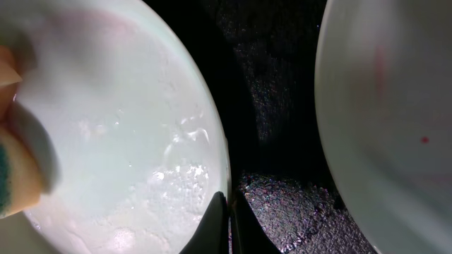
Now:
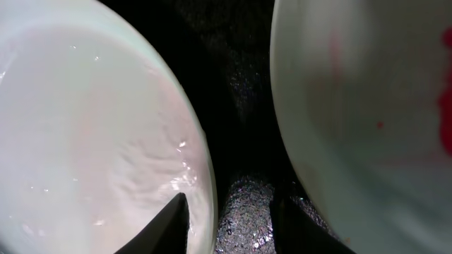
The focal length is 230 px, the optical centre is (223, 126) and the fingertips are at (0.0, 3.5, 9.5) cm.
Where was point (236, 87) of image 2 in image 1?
[273, 94]
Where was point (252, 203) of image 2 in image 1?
[282, 208]
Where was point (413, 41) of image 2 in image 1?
out of view
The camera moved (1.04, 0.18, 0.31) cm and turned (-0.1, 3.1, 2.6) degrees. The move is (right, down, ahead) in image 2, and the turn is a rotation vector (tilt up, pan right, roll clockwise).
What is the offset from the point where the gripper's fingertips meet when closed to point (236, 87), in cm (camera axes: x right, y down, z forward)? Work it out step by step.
Same point in image 1: (273, 94)
Lens distortion: small
Corrected for the turn = (273, 94) rotated by (0.1, -3.1, -2.6) degrees = (259, 92)
Disparity in x = 259 - 236 = 23 px
Pixels from centre = 259 - 223 = 36 px
Depth = (focal length × move right - pixels from centre × move ahead) / disparity = (230 × 1.04 - 36 × 0.31) / 23 = (239.2 - 11.16) / 23 = 228.04 / 23 = 9.9 cm
Right of the camera = (x - centre x) × depth / focal length = (236 - 223) × 9.9 / 230 = 0.6 cm
Down from the camera = (y - centre y) × depth / focal length = (87 - 126) × 9.9 / 230 = -1.7 cm
Offset = (right, down, depth) - fingertips = (0.6, -1.7, 9.9) - (0.0, 3.5, 9.5) = (0.6, -5.2, 0.4) cm
Would the fingertips close on that exact spot? no
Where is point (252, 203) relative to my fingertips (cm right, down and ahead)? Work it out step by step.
Same point in image 1: (282, 208)
Lens distortion: small
Corrected for the turn = (282, 208) rotated by (0.1, -3.1, -2.6) degrees = (272, 204)
Disparity in x = 272 - 252 = 20 px
Pixels from centre = 272 - 223 = 49 px
Depth = (focal length × move right - pixels from centre × move ahead) / disparity = (230 × 1.04 - 49 × 0.31) / 20 = (239.2 - 15.19) / 20 = 224.01 / 20 = 11.2 cm
Right of the camera = (x - centre x) × depth / focal length = (252 - 223) × 11.2 / 230 = 1.4 cm
Down from the camera = (y - centre y) × depth / focal length = (203 - 126) × 11.2 / 230 = 3.7 cm
Offset = (right, down, depth) - fingertips = (1.4, 3.7, 11.2) - (0.0, 3.5, 9.5) = (1.4, 0.2, 1.7) cm
Would the fingertips close on that exact spot? maybe
